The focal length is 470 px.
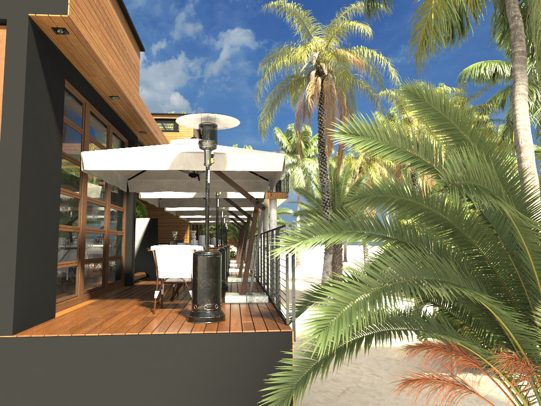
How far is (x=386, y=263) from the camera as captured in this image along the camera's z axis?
134 inches

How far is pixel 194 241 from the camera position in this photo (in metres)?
6.51

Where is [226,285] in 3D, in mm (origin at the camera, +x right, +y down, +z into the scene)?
(-760, 1597, 8163)

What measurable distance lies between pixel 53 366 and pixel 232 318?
1.77 metres

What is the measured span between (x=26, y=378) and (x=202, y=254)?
1.91m

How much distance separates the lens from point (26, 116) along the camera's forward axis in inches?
174

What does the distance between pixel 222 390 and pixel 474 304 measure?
270cm

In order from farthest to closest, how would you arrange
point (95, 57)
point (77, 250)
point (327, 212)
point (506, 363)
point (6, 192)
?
point (327, 212)
point (77, 250)
point (95, 57)
point (6, 192)
point (506, 363)

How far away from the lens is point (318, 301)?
505 centimetres

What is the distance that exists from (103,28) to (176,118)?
1604 centimetres

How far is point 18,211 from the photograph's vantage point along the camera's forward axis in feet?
14.0

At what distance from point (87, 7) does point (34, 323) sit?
410 centimetres

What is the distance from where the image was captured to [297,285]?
28850 mm

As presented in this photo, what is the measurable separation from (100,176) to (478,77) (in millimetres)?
26387

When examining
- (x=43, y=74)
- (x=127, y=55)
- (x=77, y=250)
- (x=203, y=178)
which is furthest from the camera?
(x=127, y=55)

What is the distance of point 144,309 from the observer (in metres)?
5.81

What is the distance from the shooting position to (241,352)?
4.31 m

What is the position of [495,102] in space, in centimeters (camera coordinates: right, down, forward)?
(1295, -527, 2691)

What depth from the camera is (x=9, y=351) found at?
4.15 metres

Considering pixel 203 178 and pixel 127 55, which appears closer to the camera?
pixel 203 178

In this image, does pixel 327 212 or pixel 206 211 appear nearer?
pixel 206 211

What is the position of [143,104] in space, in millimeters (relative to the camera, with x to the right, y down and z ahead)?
(-2240, -1586, 8292)

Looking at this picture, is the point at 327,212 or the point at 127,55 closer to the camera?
the point at 127,55
